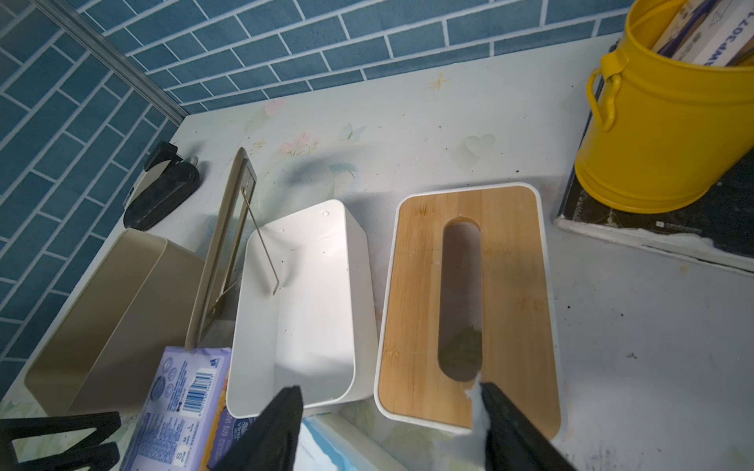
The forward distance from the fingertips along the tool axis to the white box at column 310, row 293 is 19.5 centimeters.
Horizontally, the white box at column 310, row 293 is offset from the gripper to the left.
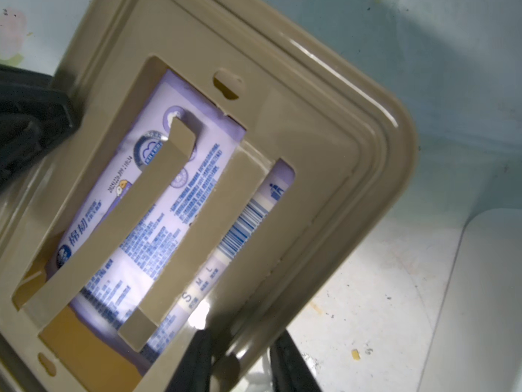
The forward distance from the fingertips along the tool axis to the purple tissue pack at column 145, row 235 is 3.2 centimeters.
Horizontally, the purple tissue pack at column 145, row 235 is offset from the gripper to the left.
